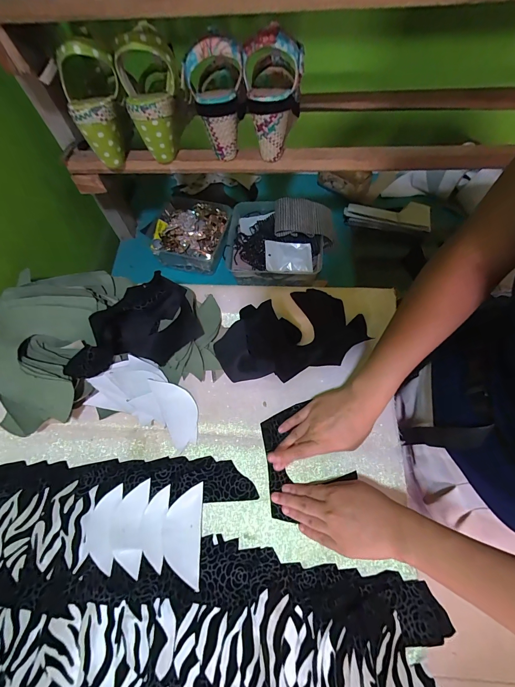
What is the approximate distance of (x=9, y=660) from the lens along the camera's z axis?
34.1 cm

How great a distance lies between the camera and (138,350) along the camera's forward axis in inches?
18.58

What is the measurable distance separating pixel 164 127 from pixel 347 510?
0.558m

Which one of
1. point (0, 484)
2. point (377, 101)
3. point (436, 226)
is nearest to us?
point (0, 484)

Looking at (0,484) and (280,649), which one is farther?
(0,484)

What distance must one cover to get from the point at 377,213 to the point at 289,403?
1.733 feet

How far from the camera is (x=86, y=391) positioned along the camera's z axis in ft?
1.472

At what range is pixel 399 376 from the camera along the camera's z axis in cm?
36.8

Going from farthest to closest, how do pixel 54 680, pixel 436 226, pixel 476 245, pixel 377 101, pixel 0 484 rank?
1. pixel 436 226
2. pixel 377 101
3. pixel 0 484
4. pixel 54 680
5. pixel 476 245

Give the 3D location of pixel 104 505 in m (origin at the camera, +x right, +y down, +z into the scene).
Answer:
(-0.199, 0.210, 0.404)

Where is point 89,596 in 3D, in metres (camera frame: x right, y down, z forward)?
(-0.195, 0.293, 0.361)

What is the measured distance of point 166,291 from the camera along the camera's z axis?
0.471 meters

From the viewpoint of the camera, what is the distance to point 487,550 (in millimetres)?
276

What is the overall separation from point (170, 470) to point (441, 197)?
0.837 meters

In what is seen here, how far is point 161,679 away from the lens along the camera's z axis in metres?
0.329

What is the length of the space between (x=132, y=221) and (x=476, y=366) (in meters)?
0.774

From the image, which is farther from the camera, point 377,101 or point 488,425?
point 377,101

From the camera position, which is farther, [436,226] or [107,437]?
[436,226]

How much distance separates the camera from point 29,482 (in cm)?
42.4

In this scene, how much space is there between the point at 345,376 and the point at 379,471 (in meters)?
0.135

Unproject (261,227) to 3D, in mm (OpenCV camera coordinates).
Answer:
(10, -260, 699)

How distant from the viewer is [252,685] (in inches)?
12.84

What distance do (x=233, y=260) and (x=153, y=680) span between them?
2.061 feet
